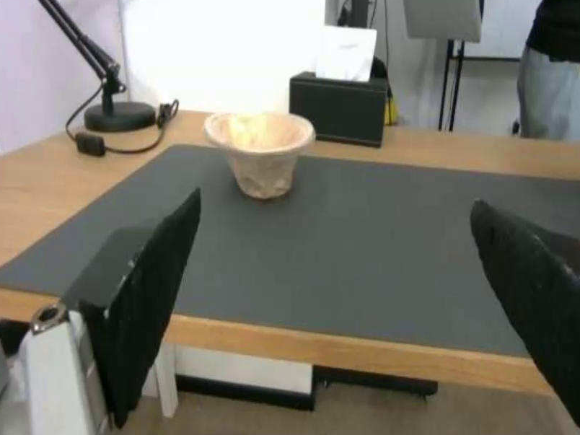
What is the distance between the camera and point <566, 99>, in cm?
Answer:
It's roughly 109.7 cm from the lens.
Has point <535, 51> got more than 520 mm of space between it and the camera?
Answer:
Yep.
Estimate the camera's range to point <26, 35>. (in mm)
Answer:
Roughly 943 mm from the viewpoint.
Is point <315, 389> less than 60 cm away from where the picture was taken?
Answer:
Nope.
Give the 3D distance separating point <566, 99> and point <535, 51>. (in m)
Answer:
Straight line: 0.168 m.
